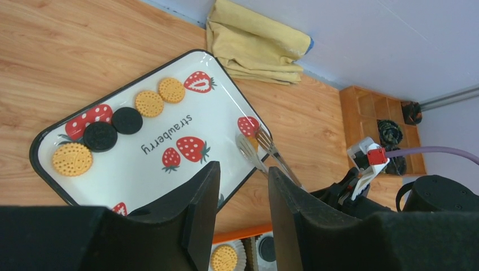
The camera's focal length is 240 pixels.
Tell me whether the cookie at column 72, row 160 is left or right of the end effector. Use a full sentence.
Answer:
Horizontally, the cookie at column 72, row 160 is offset from the gripper to the left.
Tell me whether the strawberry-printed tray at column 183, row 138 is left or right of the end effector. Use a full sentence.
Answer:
Horizontally, the strawberry-printed tray is offset from the gripper to the left.
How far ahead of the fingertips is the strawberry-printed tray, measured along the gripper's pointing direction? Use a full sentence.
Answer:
Counting only the direction the gripper points, the strawberry-printed tray is ahead of the jaw tips by 20.1cm.
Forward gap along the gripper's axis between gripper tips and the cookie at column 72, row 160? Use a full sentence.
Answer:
Depth-wise, along the approach, the cookie at column 72, row 160 lies in front of the fingers by 10.9cm.
